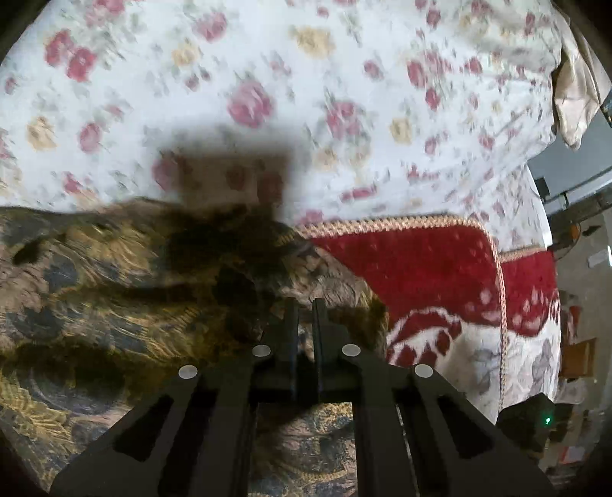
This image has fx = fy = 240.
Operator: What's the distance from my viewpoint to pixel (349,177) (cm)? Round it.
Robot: Close to 19 cm.
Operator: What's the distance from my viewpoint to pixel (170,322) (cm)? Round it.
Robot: Close to 13 cm.
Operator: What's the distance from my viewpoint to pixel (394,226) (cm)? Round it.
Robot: Close to 24 cm.
